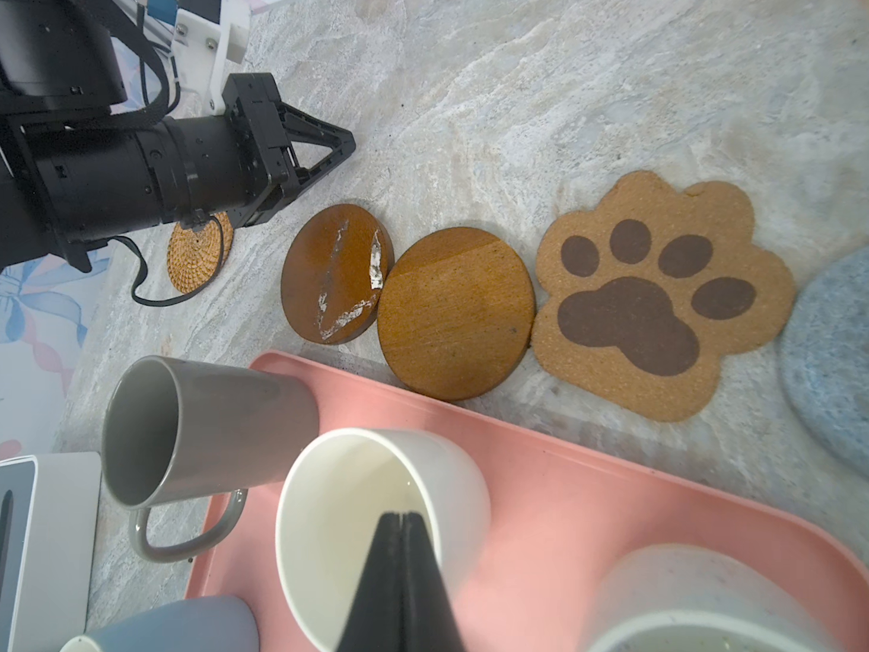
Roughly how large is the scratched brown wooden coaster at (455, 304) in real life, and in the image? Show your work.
Real size ≈ 10.8 cm
Opposite edges: (437, 398), (473, 228)
Size in the image = √((473 − 437)² + (398 − 228)²) = 174 px
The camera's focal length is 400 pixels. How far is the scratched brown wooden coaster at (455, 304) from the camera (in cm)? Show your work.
Depth = focal length × real size / size in the image = 400 × 10.8 / 174 = 24.8 cm
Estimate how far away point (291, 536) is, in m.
0.182
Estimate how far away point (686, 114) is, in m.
0.226
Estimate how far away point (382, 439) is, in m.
0.163
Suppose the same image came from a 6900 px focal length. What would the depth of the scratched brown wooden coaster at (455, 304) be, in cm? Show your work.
Depth = focal length × real size / size in the image = 6900 × 10.8 / 174 = 428.3 cm
